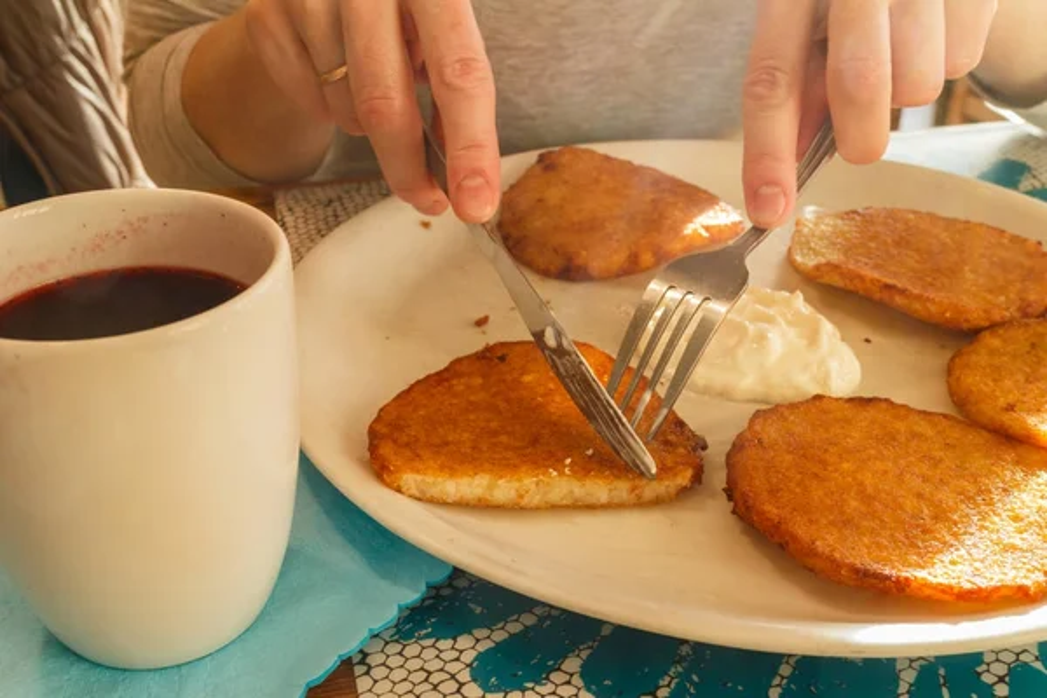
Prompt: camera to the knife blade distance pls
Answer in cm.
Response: It's about 41.7 cm away.

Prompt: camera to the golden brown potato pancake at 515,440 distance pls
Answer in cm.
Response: It's about 40.3 cm away.

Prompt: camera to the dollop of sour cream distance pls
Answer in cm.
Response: It's about 45.6 cm away.

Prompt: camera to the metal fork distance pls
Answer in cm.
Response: It's about 45.1 cm away.

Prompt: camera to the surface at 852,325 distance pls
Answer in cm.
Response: It's about 49.0 cm away.

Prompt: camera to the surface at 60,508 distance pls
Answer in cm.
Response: It's about 32.7 cm away.

